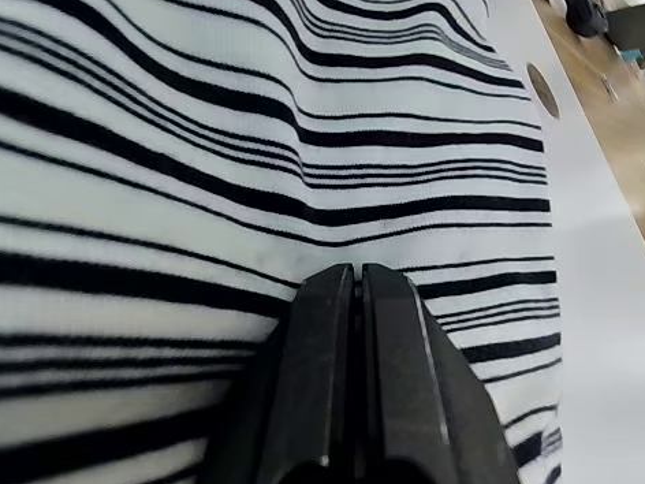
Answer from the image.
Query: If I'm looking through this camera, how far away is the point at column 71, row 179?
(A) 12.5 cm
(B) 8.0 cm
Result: (B) 8.0 cm
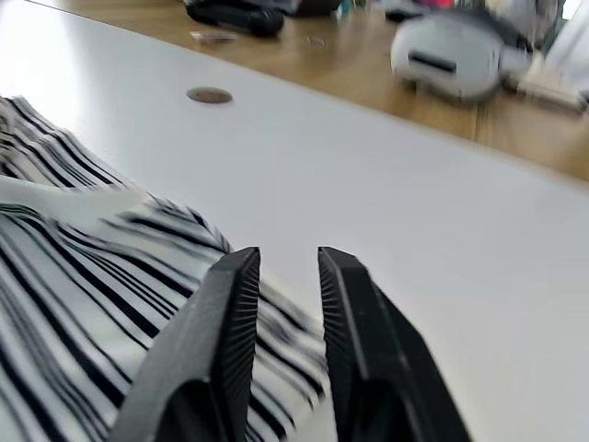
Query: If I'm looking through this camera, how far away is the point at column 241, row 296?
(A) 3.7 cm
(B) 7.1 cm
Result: (B) 7.1 cm
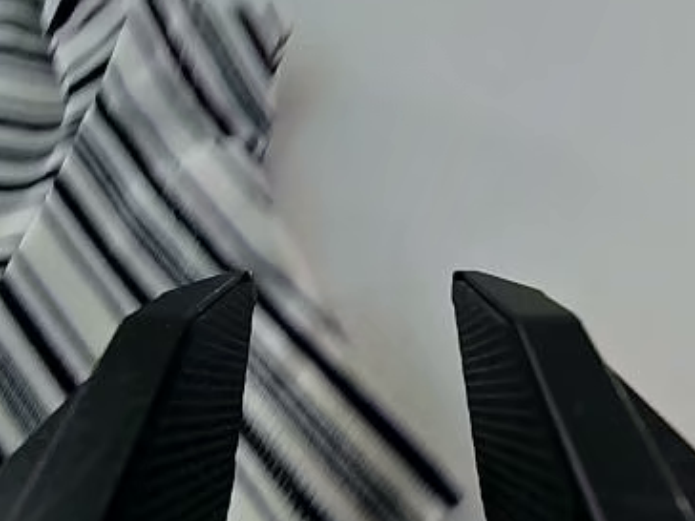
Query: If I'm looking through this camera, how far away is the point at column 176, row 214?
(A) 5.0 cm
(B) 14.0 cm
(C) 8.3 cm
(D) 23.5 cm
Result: (B) 14.0 cm
